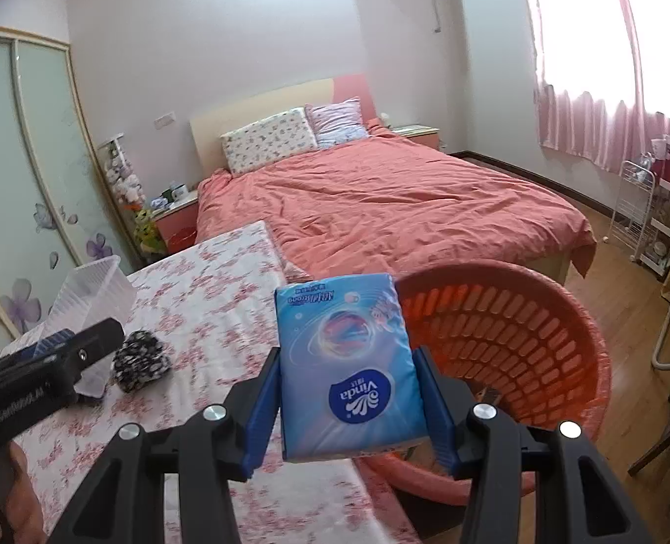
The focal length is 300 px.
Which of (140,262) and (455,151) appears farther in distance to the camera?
(455,151)

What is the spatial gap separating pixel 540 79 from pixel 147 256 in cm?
350.7

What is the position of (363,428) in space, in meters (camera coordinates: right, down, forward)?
(0.009, 0.051, 0.088)

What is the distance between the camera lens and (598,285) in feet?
3.63

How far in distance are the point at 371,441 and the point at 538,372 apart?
0.34m

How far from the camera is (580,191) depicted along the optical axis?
5.747ft

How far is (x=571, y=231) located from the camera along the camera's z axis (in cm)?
82.5

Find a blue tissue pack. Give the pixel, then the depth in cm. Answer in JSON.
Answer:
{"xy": [350, 370], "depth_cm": 10.1}

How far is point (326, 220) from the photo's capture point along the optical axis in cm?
109.8

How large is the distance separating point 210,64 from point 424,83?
1925 millimetres

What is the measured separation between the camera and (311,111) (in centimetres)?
212.7

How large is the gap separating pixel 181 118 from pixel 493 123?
2.78m

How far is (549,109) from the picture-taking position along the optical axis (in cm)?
168.9

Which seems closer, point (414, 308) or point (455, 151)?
point (414, 308)

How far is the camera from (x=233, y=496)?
16.9 cm

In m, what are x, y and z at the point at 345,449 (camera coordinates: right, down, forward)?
(0.003, 0.057, 0.086)

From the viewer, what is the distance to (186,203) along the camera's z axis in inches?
77.10

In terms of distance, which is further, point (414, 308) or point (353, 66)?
point (353, 66)
